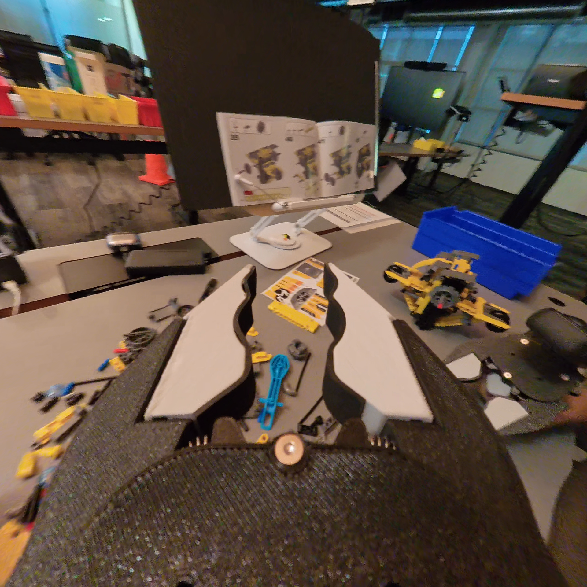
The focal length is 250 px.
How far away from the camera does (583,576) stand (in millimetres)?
210

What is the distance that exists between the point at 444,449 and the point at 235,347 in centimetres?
6.2

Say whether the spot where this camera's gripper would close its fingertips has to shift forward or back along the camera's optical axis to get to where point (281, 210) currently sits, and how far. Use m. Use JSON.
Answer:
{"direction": "forward", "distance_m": 0.291}

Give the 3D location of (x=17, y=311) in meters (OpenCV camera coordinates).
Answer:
(-0.383, 0.024, 0.342)

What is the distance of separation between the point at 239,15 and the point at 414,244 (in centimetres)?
61.2

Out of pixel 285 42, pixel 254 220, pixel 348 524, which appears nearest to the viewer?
pixel 348 524

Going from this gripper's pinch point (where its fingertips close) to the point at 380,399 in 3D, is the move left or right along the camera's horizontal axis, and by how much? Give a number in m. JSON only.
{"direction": "right", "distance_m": 0.023}

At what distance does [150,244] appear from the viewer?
1.715 feet

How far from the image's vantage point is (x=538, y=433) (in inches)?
12.66

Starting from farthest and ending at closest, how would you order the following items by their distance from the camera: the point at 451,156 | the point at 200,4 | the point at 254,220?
the point at 451,156
the point at 254,220
the point at 200,4

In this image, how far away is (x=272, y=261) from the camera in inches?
21.25

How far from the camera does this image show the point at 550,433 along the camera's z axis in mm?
324

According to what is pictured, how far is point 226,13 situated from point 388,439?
1.625 ft

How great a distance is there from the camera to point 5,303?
1.135ft

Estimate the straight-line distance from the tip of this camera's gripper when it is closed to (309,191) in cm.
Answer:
35.6

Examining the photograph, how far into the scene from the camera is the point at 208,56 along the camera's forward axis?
32.4 centimetres

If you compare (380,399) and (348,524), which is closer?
(348,524)

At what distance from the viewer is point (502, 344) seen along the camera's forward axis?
28.4cm

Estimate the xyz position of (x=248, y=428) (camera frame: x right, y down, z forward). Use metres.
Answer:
(-0.049, 0.148, 0.271)

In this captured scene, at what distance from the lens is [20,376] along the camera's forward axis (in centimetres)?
27.4

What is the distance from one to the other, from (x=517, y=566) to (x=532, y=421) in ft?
0.982

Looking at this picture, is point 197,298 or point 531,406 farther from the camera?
point 197,298

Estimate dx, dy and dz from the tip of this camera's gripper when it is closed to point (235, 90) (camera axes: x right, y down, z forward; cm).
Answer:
(-8.3, -27.4, 19.8)

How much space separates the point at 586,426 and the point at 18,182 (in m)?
3.751

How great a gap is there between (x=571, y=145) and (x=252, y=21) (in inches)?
68.67

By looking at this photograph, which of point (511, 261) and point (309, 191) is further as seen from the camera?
point (511, 261)

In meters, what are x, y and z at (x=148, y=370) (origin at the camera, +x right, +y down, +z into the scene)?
(-0.043, 0.023, 0.073)
